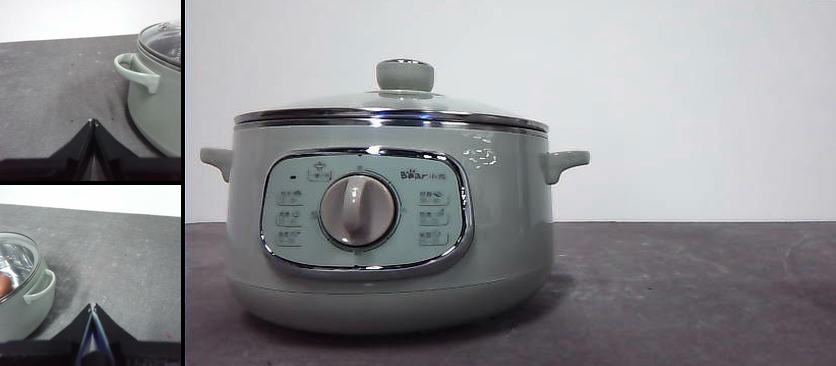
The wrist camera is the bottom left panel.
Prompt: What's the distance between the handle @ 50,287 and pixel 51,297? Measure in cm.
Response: Estimated: 7.8 cm.

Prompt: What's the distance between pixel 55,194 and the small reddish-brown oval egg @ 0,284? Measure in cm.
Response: Estimated: 56.9 cm.

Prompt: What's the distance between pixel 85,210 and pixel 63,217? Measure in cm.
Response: Estimated: 11.2 cm.

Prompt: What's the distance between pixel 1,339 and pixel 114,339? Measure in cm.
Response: Estimated: 28.9 cm.

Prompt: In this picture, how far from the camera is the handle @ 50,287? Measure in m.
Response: 0.296 m or so.

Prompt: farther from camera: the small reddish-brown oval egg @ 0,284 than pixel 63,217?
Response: no

